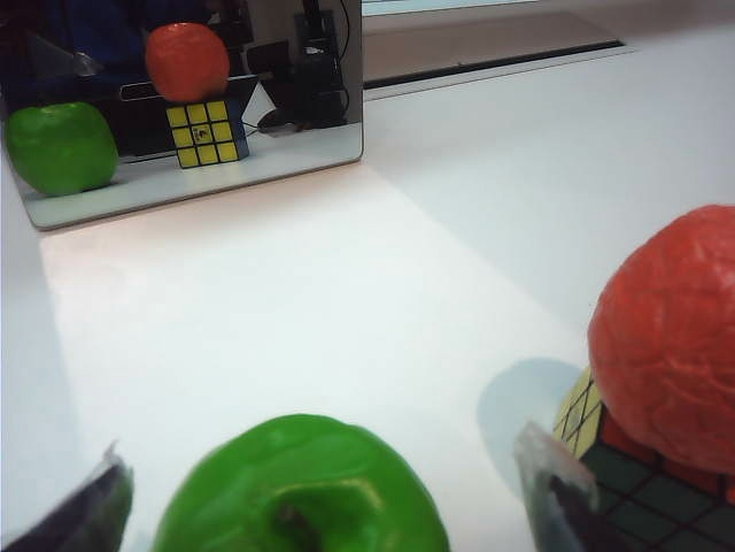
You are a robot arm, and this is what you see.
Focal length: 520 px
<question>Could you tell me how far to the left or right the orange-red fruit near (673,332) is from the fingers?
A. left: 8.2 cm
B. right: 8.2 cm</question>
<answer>B</answer>
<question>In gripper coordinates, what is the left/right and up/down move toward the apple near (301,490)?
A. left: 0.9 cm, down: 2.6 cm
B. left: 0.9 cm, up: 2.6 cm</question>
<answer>A</answer>
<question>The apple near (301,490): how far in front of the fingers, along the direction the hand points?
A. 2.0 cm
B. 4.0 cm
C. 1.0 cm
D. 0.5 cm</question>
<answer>A</answer>
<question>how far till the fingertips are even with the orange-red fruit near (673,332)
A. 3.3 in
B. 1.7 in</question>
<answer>B</answer>
